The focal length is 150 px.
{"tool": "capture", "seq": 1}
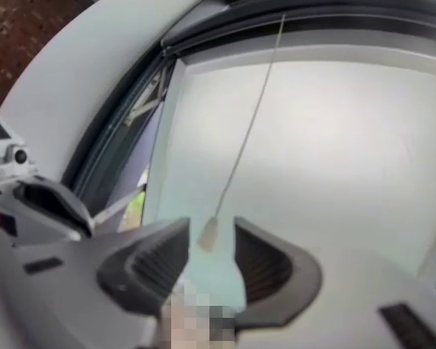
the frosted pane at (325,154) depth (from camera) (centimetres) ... 27.0
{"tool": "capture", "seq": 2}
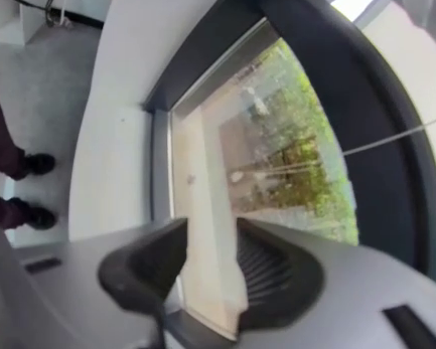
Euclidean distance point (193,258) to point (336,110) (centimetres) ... 64.0
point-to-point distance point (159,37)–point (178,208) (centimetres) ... 64.7
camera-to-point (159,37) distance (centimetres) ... 33.0
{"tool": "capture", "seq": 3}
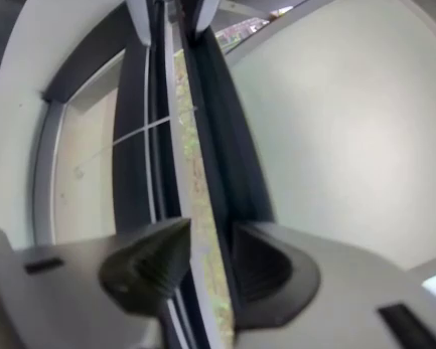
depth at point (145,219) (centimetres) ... 14.2
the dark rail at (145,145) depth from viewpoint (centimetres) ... 14.3
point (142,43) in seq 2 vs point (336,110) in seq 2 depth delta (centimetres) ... 18.5
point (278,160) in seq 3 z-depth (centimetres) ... 39.7
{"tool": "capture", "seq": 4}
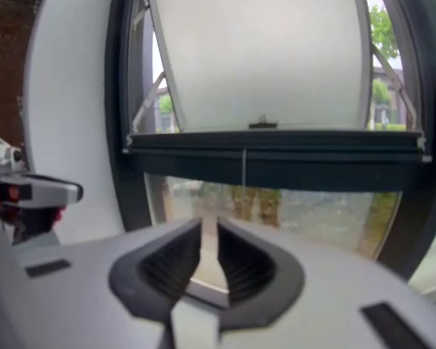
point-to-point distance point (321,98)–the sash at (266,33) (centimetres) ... 30.7
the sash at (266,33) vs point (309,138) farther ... sash at (266,33)
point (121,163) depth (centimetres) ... 48.2
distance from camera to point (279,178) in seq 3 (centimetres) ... 39.6
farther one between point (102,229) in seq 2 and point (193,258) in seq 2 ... point (193,258) in seq 2
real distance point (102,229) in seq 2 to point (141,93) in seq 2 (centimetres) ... 56.8
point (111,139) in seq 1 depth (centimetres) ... 35.3
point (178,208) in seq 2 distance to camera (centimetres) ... 64.0
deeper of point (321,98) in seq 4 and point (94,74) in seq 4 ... point (321,98) in seq 4
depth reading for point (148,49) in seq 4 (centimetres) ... 47.3
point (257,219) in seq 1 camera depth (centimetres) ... 34.8
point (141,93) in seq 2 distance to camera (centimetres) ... 54.8
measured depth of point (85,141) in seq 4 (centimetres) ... 37.9
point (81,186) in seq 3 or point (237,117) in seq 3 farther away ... point (81,186) in seq 3
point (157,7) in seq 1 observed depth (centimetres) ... 34.2
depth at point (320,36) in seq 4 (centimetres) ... 32.7
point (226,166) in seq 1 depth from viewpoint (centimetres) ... 39.0
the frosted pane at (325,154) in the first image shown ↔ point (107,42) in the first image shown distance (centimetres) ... 66.2
